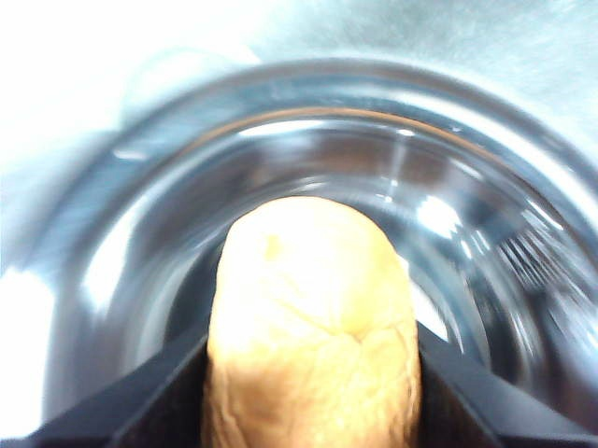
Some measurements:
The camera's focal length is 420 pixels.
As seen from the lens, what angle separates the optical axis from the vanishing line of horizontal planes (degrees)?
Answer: 76 deg.
